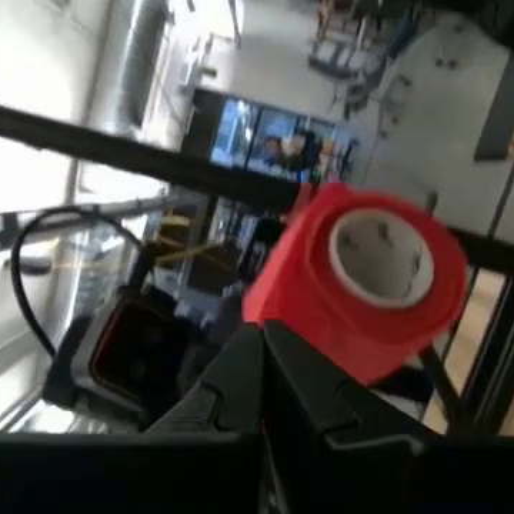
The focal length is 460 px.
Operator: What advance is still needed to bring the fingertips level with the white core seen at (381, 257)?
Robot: 26 millimeters
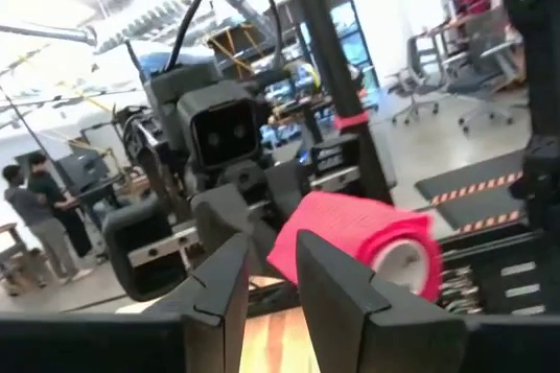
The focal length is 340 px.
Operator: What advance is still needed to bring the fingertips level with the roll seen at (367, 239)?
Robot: 15 millimeters
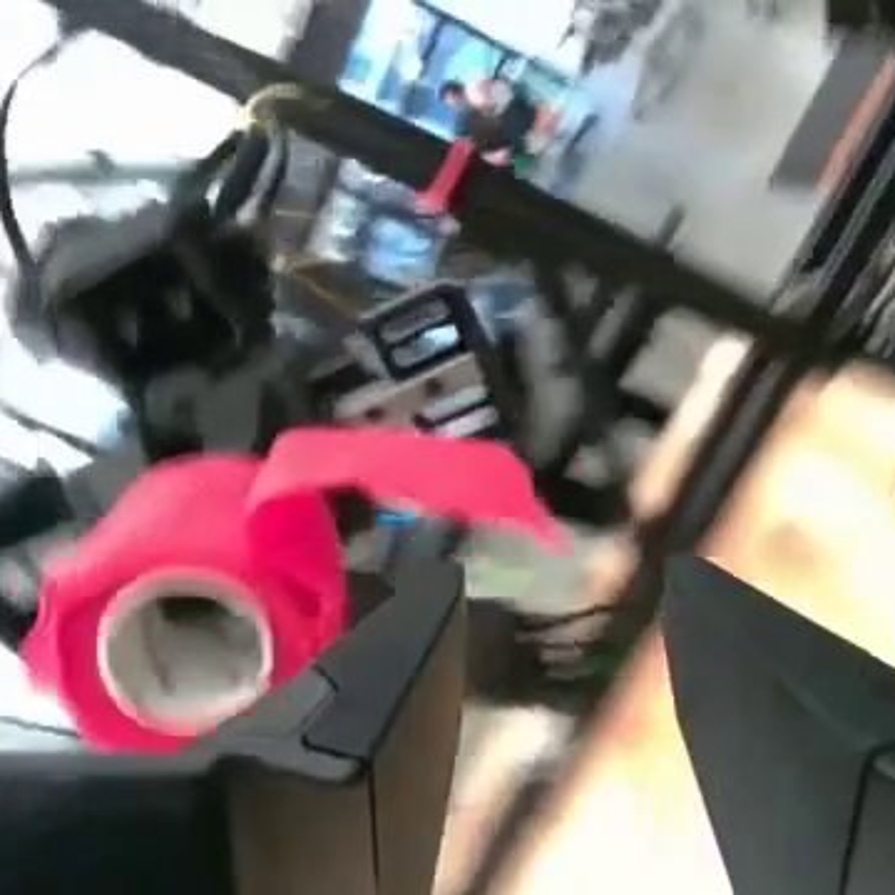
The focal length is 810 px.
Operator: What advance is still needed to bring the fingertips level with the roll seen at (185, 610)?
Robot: 29 millimeters
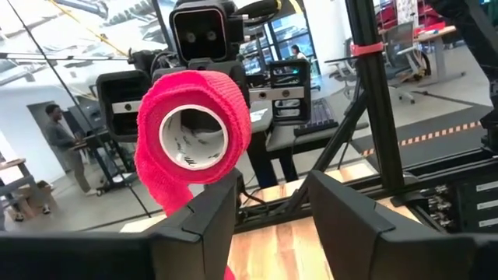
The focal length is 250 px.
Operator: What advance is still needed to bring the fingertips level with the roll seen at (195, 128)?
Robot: 25 millimeters
